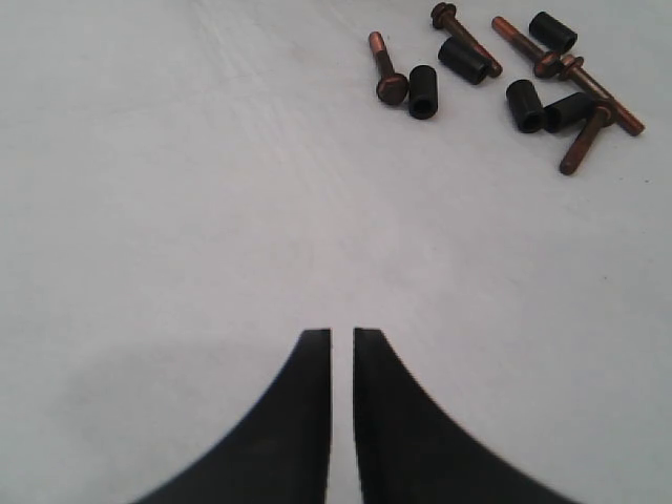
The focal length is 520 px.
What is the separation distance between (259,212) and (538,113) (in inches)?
7.14

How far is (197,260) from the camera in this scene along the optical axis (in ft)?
0.718

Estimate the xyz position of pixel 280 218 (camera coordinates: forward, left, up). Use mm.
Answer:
(241, 26, 5)

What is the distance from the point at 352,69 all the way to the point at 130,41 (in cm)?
13.3

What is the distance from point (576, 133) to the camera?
1.080 ft

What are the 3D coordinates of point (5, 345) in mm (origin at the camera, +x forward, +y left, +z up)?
(183, 116, -41)

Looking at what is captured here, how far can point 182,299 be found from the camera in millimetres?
206

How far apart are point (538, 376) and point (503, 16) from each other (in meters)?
0.309

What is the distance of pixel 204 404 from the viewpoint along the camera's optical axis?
0.597ft

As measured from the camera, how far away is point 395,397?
8.5 centimetres

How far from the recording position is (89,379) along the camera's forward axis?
181 millimetres

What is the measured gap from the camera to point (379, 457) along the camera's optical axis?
2.85 inches

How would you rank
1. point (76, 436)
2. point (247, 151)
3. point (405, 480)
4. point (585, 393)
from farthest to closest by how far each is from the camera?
1. point (247, 151)
2. point (585, 393)
3. point (76, 436)
4. point (405, 480)

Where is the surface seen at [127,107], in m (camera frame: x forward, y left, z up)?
(0.271, 0.108, 0.063)

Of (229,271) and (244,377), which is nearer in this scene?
(244,377)

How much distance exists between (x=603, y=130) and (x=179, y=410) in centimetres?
30.3

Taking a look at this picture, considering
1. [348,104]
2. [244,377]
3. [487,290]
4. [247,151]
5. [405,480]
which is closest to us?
[405,480]

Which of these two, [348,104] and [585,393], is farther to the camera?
[348,104]

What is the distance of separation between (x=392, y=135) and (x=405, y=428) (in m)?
0.235

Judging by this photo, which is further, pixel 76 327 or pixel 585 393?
pixel 585 393

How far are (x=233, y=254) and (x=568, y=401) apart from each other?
0.489 ft

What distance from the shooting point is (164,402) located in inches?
7.09

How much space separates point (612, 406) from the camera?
0.210 metres
